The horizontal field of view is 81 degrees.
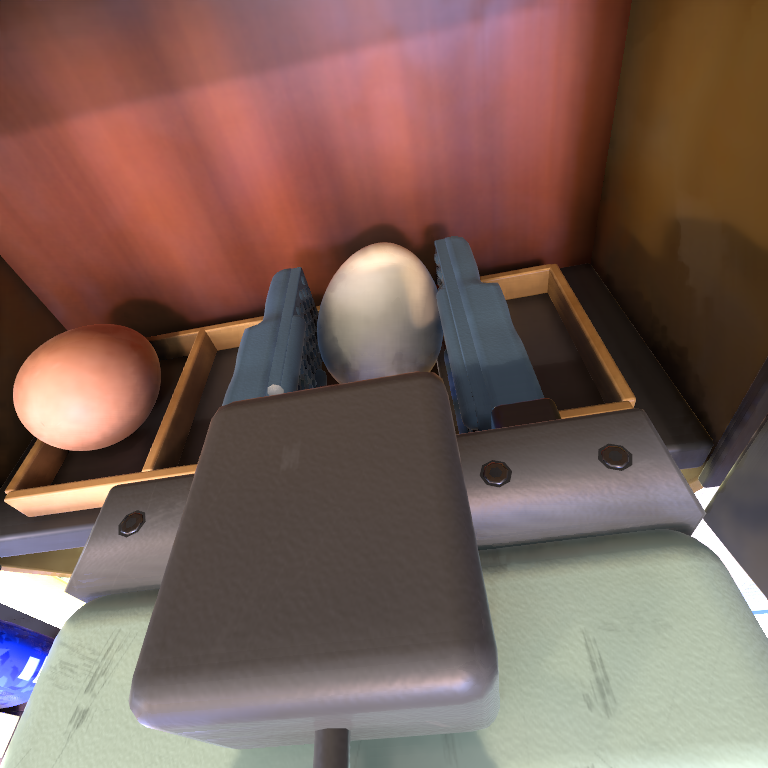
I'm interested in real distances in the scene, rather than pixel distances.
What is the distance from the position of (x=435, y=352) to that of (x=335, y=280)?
0.038m

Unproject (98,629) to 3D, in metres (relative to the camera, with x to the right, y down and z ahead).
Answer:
(-0.040, 0.035, 0.063)

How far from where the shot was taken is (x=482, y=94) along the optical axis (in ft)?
0.492

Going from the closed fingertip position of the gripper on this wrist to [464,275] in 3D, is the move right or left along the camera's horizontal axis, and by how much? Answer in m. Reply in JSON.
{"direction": "right", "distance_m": 0.026}

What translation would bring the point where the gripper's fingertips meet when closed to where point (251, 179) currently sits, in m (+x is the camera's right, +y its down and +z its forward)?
(-0.046, -0.043, 0.012)

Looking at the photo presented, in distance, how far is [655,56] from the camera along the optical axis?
0.127 metres

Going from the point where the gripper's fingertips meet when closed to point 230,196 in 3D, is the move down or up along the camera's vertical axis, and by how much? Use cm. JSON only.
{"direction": "up", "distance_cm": 3.9}

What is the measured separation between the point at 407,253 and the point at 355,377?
0.040m

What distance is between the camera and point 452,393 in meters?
0.128

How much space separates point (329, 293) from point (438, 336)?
0.036 m

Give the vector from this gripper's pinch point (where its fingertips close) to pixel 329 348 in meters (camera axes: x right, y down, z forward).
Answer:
(-0.014, 0.022, -0.017)

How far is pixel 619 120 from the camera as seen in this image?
15.2 cm

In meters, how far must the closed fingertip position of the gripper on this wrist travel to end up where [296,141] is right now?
0.060

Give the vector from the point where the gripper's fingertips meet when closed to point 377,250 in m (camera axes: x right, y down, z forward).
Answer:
(0.001, -0.005, -0.028)

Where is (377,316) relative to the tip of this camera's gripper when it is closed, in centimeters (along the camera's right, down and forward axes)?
(0.1, 1.4, -2.9)

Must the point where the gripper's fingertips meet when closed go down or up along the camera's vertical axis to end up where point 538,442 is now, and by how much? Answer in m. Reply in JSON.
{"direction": "down", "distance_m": 0.042}

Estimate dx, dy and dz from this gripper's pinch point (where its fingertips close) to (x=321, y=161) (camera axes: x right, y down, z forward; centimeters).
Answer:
(-2.0, -4.8, 0.8)

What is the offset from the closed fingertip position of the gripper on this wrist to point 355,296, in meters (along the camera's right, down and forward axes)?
(-0.005, 0.008, -0.029)

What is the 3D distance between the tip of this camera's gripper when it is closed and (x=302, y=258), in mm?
52

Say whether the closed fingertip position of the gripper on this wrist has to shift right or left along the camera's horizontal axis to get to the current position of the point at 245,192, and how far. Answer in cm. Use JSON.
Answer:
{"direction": "left", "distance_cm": 5.0}
